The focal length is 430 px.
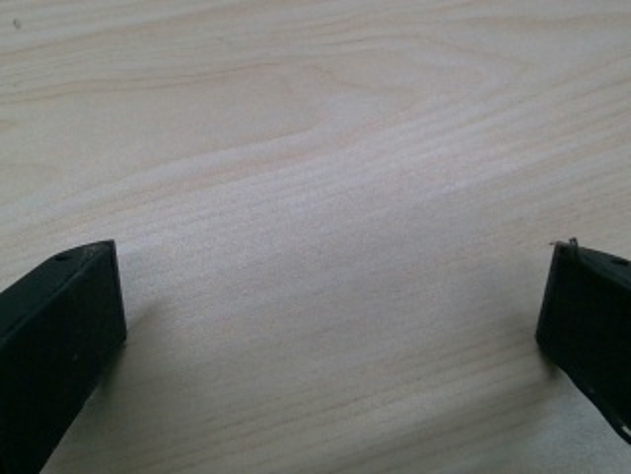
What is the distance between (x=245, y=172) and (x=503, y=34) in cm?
10.0

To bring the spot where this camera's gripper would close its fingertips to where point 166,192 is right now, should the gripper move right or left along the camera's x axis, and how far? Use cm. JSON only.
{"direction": "left", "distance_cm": 4.4}

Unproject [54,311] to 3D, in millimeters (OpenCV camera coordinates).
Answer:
(-41, 11, 64)

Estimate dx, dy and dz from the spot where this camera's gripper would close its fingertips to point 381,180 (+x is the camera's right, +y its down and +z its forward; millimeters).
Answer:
(15, -23, 5)

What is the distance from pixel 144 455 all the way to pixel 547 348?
9.0 cm

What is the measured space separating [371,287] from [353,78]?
69 mm

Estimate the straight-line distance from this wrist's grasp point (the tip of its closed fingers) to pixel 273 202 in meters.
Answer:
0.022

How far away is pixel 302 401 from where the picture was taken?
0.305 feet

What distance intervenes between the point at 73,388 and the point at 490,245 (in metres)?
0.097

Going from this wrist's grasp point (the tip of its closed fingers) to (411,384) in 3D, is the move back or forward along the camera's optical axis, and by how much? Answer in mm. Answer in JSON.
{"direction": "back", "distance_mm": 18}

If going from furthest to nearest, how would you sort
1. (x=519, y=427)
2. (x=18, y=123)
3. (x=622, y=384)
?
(x=18, y=123)
(x=519, y=427)
(x=622, y=384)

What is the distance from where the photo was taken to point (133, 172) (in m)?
0.117

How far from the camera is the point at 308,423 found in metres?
0.091

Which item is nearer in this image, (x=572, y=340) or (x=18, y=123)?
(x=572, y=340)

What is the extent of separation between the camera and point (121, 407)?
0.298 feet

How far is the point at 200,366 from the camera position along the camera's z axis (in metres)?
0.095

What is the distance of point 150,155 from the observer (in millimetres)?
119

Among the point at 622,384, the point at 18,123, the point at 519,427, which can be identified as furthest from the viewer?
the point at 18,123

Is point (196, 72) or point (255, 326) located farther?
point (196, 72)

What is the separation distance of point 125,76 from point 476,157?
0.110 metres

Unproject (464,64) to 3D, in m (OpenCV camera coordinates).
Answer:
(0.047, -0.055, 0.139)

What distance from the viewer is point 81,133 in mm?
122

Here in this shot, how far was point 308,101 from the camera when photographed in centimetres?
13.0

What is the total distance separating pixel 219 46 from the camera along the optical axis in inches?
5.47

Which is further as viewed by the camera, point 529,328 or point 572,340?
point 529,328

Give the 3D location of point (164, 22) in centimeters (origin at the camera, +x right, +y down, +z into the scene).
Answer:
(-5.2, -7.3, 14.3)
